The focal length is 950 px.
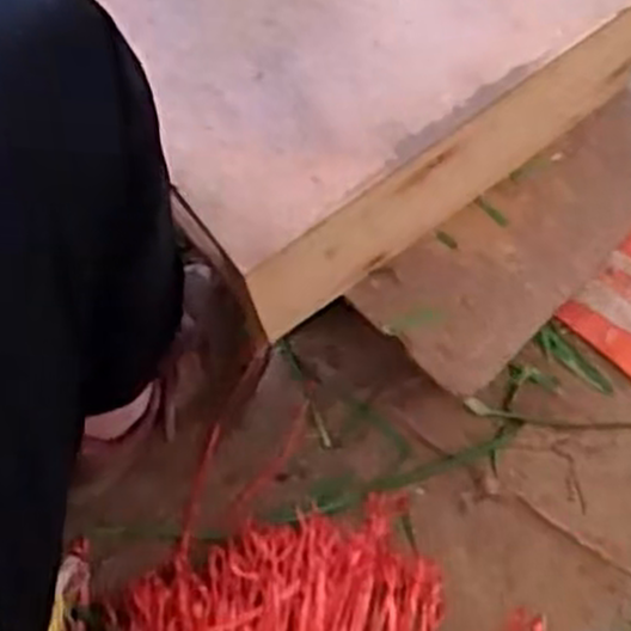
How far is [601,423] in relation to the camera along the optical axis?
80.9cm

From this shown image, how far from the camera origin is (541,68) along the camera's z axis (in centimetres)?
62.4

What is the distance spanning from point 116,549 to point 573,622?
0.37 meters

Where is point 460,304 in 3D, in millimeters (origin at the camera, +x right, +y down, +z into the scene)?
(109, -9, 701)

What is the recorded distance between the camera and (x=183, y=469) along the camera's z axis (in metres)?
0.81

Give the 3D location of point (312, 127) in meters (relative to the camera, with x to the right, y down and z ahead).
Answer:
(-0.001, -0.124, 0.618)

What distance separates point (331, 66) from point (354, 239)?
118 mm

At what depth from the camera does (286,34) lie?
64.5cm

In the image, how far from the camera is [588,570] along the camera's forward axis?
2.495 feet

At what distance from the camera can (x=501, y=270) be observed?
703 millimetres

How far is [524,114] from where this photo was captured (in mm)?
658

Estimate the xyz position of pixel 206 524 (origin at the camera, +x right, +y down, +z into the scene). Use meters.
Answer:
(-0.086, 0.166, 0.786)

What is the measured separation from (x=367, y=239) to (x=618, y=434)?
308mm

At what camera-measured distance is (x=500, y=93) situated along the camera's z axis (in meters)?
0.61

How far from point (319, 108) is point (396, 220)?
0.314 ft

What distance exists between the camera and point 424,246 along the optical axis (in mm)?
718

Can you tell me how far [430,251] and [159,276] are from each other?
0.855 ft
